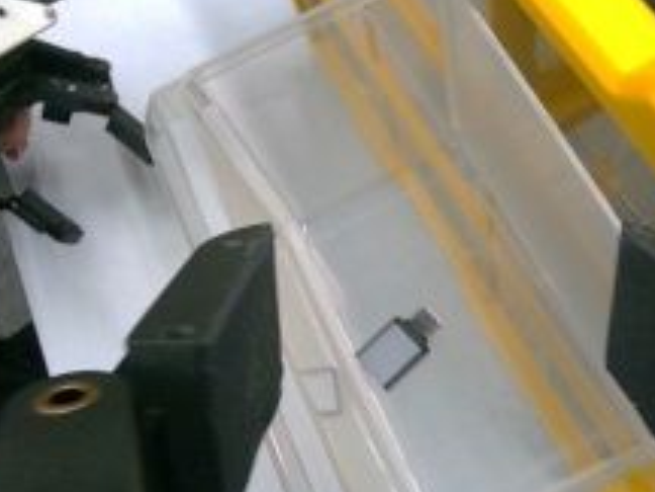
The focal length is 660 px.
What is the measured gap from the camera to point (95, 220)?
0.513 metres

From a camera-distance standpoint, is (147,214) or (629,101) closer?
(629,101)

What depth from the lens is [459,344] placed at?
1.349 feet

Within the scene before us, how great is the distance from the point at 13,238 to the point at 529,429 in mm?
401

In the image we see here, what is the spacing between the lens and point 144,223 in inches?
19.83

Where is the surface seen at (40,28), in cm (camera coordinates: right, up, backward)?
(-15.7, 11.9, -39.1)

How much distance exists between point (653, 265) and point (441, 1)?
0.100 meters

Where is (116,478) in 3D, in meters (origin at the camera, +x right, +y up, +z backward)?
(-0.020, -0.022, -0.062)

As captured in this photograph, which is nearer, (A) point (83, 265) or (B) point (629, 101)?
(B) point (629, 101)

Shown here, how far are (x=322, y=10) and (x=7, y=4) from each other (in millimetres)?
295

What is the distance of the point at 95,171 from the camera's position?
20.89 inches

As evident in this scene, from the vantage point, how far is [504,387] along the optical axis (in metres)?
0.394

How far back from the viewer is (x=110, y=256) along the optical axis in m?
0.498

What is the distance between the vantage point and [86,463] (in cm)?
6.5

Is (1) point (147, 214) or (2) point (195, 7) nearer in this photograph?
(1) point (147, 214)

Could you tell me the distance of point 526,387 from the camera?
389 millimetres

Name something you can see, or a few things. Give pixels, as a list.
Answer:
- small grey adapter [398,344]

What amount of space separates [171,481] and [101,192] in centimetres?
47.2
